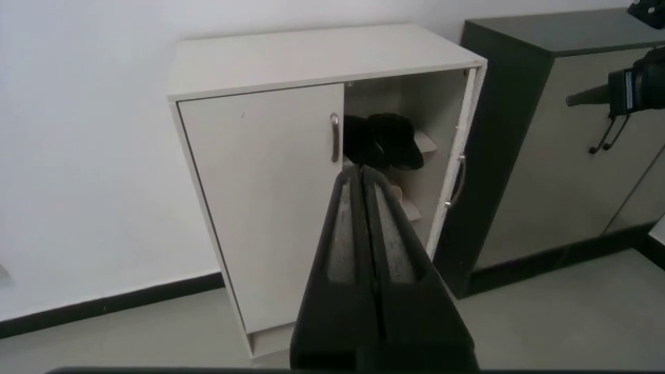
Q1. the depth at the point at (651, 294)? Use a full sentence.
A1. The camera sees the point at (651, 294) at a depth of 123.4 cm.

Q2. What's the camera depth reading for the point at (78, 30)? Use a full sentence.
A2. From the viewpoint of this photo, the point at (78, 30) is 63.7 cm away.

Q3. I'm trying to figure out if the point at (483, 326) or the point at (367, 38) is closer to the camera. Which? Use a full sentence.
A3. Between the point at (367, 38) and the point at (483, 326), the nearer to the camera turns out to be the point at (367, 38).

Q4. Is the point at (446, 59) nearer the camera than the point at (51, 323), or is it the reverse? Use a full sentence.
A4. Of the point at (446, 59) and the point at (51, 323), the lower depth value goes to the point at (446, 59).

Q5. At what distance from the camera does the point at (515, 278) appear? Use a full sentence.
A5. Measured from the camera, the point at (515, 278) is 118.8 cm away.

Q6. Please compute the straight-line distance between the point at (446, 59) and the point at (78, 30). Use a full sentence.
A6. The point at (446, 59) and the point at (78, 30) are 66.7 cm apart.

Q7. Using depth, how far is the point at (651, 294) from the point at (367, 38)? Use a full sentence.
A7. The distance from the point at (651, 294) to the point at (367, 38) is 139.1 cm.

